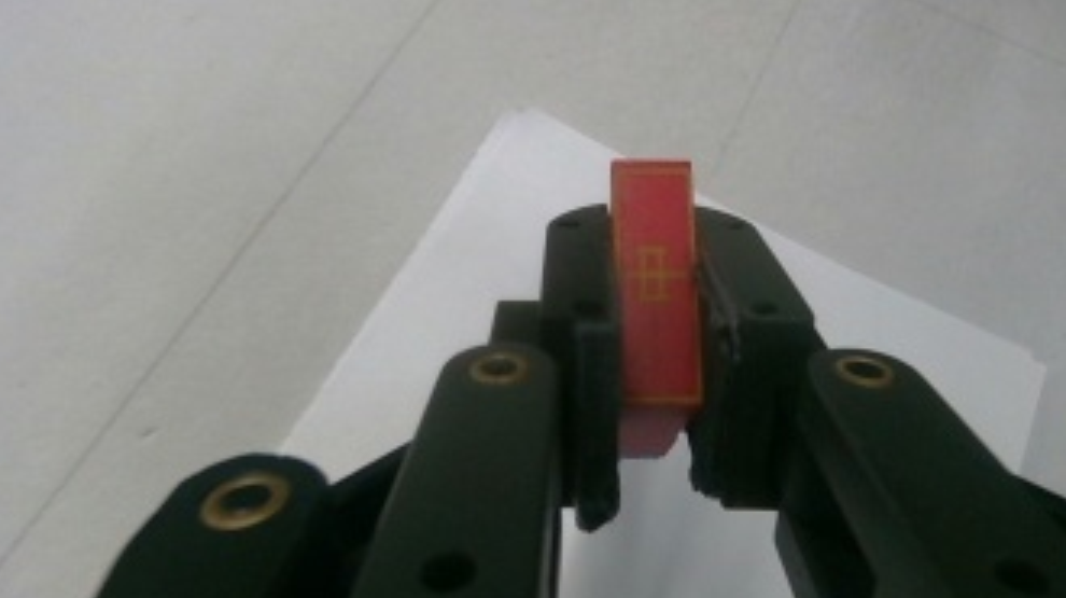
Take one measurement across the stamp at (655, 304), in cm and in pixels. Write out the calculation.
True size: about 4.5 cm
Opposite edges: (649, 158), (663, 452)
Size in pixels = sqrt((663 - 649)^2 + (452 - 158)^2) = 294 px
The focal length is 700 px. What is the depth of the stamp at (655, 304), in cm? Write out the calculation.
Distance from the camera = focal length * true size / size in pixels = 700 * 4.5 / 294 = 10.7 cm
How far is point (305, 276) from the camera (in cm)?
16.4
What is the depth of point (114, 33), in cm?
18.6
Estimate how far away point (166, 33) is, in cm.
18.7
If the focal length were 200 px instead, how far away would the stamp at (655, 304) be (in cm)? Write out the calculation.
Distance from the camera = focal length * true size / size in pixels = 200 * 4.5 / 294 = 3.1 cm
